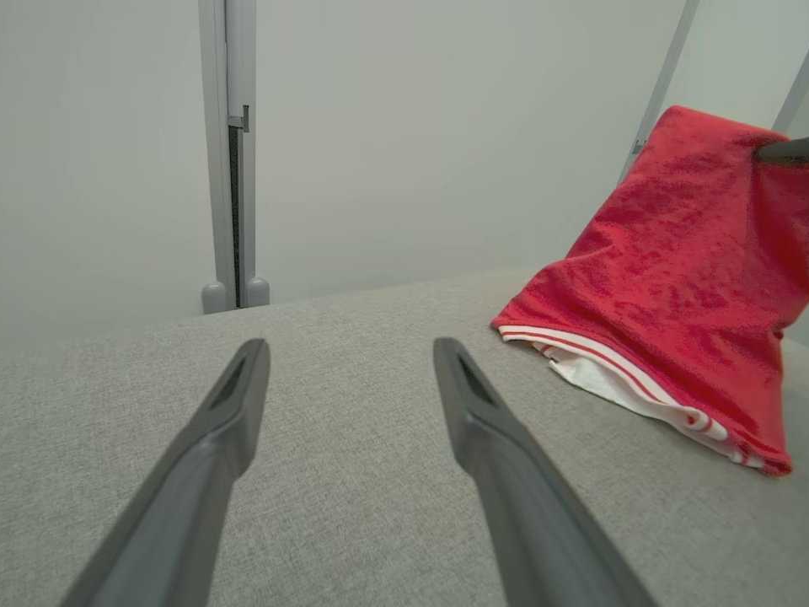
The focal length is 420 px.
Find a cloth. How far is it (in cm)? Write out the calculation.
Position in the image: (661, 310)
Edges: (634, 411), (770, 132)
Size in the image = √((770 - 634)² + (411 - 132)²) = 310 px
Actual size ≈ 20.6 cm
Distance = focal length × actual size / size in the image = 420 × 20.6 / 310 = 27.9 cm
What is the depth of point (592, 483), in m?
0.22
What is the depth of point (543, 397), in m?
0.27
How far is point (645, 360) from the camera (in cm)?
28.4
